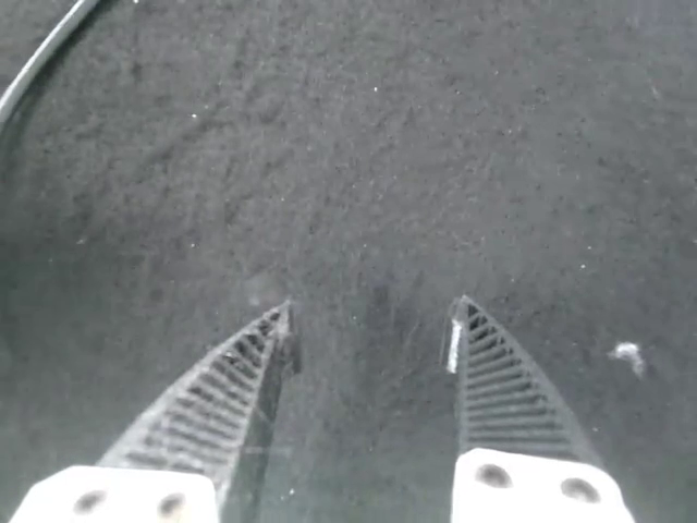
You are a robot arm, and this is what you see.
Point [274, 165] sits 16 centimetres from the camera.
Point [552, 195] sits 15 centimetres from the camera.
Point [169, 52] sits 16 centimetres from the camera.
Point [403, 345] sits 15 centimetres from the camera.
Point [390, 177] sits 16 centimetres from the camera.
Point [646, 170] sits 15 centimetres from the camera.
